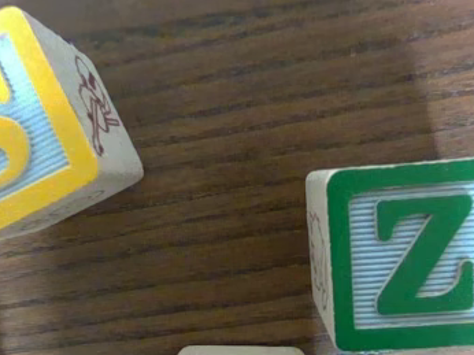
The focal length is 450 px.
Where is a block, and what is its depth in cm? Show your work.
Pixel: (415, 222)
Edges: (412, 164), (422, 346)
Span in pixels = sqrt((422 - 412)^2 + (346 - 164)^2) = 182 px
Real span: about 2.9 cm
Depth = focal length * real span / span in pixels = 450 * 2.9 / 182 = 7.2 cm
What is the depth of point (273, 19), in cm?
9.4
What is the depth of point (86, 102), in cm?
7.9
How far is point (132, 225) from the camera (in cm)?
10.1
